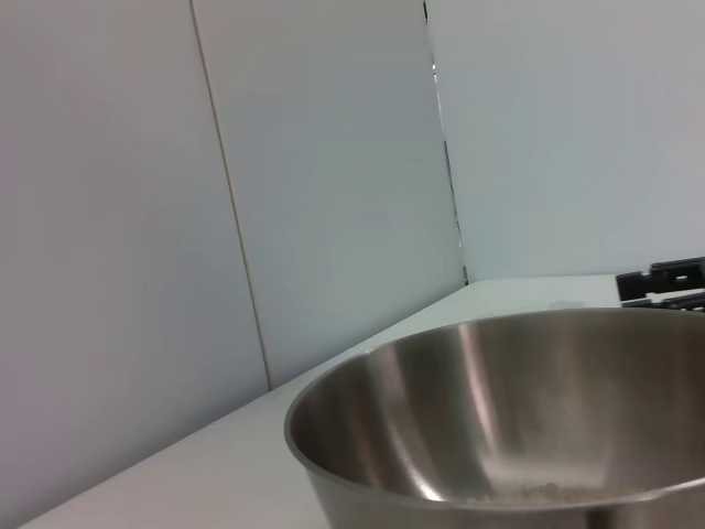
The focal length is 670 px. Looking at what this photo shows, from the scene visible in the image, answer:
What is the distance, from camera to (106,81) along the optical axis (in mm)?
509

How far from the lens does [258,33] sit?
624mm

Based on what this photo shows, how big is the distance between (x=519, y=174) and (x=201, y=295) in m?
0.438

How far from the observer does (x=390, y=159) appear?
78.1 centimetres

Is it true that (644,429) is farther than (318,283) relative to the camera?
No

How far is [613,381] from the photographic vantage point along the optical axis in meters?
0.361

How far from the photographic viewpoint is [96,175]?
50.4cm

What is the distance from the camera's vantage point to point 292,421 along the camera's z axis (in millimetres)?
296

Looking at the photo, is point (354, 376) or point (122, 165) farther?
point (122, 165)

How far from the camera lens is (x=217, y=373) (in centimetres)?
59.2

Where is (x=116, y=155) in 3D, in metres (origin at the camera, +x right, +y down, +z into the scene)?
(-0.175, -0.085, 0.516)

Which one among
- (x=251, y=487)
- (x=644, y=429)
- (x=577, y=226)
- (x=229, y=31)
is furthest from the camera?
(x=577, y=226)

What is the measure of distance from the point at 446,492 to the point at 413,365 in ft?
0.233

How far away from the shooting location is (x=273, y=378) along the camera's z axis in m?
0.643

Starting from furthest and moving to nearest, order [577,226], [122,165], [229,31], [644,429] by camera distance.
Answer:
[577,226] → [229,31] → [122,165] → [644,429]

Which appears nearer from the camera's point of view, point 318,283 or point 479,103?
point 318,283

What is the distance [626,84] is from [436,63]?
0.767 feet

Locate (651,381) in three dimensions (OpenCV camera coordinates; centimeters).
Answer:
(15.7, 5.9, 34.7)

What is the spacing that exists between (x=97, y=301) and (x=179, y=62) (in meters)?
0.208

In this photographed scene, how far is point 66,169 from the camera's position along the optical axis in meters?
0.487

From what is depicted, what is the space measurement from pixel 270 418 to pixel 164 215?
0.188 meters

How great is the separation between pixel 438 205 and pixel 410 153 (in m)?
0.086

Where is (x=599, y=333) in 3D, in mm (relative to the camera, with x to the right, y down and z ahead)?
(139, 36, 368)
